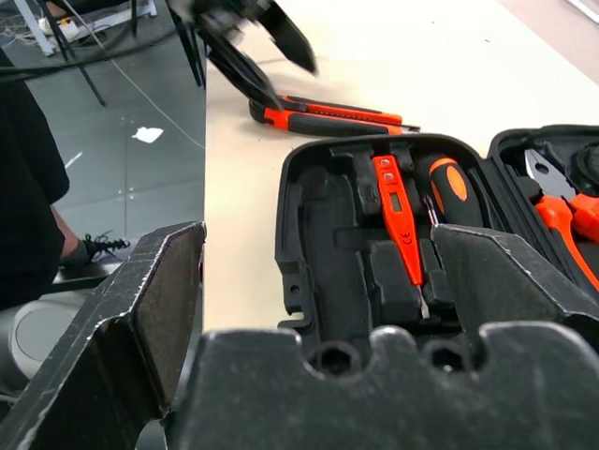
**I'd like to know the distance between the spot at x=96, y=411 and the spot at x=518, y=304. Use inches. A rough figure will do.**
3

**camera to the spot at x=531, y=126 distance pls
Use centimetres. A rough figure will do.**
31

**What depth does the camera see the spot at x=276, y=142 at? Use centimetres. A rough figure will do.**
31

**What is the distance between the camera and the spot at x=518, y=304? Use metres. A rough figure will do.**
0.07

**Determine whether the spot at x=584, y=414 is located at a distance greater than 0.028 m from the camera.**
yes

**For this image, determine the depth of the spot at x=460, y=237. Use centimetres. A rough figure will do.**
9

